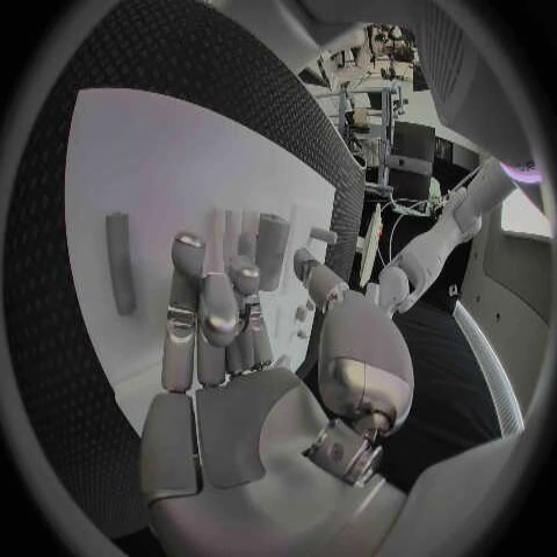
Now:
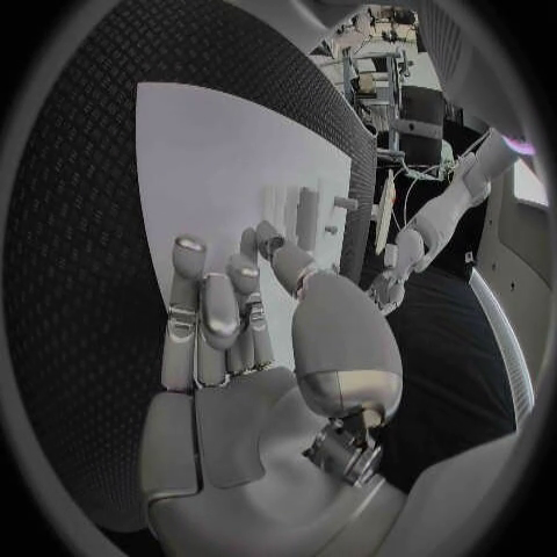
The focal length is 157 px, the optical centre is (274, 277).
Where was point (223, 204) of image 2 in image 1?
[158, 229]
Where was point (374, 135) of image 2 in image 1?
[362, 166]
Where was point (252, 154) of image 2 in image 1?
[200, 170]
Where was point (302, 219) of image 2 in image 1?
[261, 253]
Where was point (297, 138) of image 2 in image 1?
[266, 156]
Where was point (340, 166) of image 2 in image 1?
[322, 195]
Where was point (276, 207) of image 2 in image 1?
[230, 235]
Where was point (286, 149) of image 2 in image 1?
[248, 167]
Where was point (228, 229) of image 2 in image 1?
[163, 258]
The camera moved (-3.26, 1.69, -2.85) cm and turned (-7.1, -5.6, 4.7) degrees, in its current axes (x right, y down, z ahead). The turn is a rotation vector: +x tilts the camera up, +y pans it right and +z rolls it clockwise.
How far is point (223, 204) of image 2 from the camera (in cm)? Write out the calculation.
Same point in image 1: (158, 229)
Lens distortion: too large to triangulate
Depth ~ 12.5 cm
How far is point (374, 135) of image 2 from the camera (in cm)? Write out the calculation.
Same point in image 1: (362, 166)
Lens distortion: too large to triangulate
Depth ~ 39.7 cm
